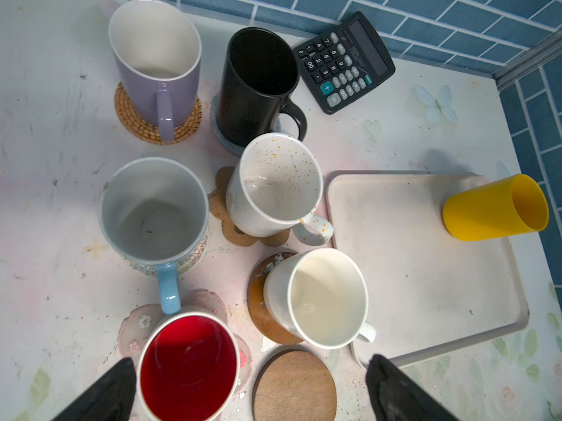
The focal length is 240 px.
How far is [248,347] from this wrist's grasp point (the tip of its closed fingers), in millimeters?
219

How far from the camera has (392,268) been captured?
0.40m

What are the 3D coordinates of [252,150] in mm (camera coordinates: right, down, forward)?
(-31, -55, 241)

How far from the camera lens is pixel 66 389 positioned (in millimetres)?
199

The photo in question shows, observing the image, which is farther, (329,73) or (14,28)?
(329,73)

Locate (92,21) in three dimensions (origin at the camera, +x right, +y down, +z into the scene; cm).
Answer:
(-25.0, -23.4, 30.1)

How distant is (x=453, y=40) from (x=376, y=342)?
1.946 ft

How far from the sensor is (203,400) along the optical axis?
20.2 cm

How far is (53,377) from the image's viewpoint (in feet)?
0.65

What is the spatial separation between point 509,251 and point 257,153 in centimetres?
54.6

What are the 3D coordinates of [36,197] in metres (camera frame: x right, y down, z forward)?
(-0.269, -0.015, 0.228)

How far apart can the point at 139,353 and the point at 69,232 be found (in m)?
0.15

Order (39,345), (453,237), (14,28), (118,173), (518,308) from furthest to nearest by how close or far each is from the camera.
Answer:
(518,308), (453,237), (14,28), (39,345), (118,173)

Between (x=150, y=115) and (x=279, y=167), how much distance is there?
164 millimetres

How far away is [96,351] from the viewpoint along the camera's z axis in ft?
0.71

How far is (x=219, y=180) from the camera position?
12.39 inches

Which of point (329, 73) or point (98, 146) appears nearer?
point (98, 146)

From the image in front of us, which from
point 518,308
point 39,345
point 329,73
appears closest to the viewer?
point 39,345

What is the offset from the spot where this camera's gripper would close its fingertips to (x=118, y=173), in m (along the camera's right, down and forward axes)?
(-0.112, -0.085, 0.081)

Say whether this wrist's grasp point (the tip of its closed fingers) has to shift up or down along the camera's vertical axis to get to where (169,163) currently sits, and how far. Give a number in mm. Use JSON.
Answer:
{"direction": "up", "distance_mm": 94}

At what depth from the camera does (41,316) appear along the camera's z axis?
8.08 inches

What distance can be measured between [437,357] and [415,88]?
474 mm

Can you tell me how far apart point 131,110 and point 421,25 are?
21.82 inches

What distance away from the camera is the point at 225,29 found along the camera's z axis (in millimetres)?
383

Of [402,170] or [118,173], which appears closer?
[118,173]

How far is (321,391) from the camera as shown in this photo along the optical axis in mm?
295

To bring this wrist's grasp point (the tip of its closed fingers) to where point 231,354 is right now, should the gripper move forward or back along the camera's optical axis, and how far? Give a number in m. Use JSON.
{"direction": "forward", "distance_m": 0.123}
